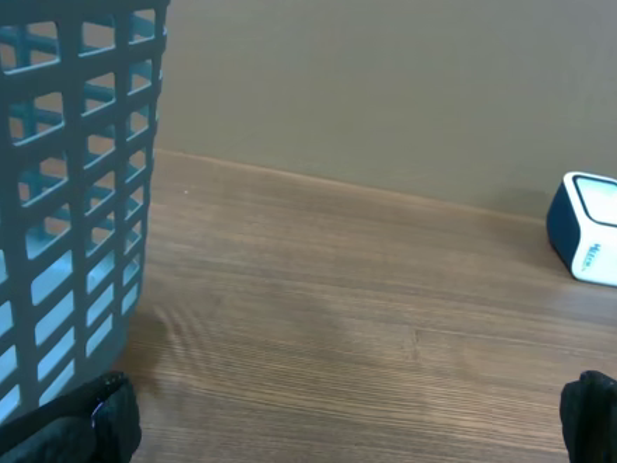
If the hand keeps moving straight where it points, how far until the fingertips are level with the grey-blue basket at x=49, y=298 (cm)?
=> Projected onto the approach axis, the distance from the fingertips to the grey-blue basket at x=49, y=298 comes to 8.6 centimeters.
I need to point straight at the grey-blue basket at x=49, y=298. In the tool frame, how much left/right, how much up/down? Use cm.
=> To center the grey-blue basket at x=49, y=298 on the tool axis, the gripper moves 12.8 centimeters to the left and 3.5 centimeters down.
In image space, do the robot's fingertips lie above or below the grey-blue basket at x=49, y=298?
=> The robot's fingertips appear below the grey-blue basket at x=49, y=298 in the 2D image.
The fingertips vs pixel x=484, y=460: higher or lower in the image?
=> The fingertips are higher in the image.
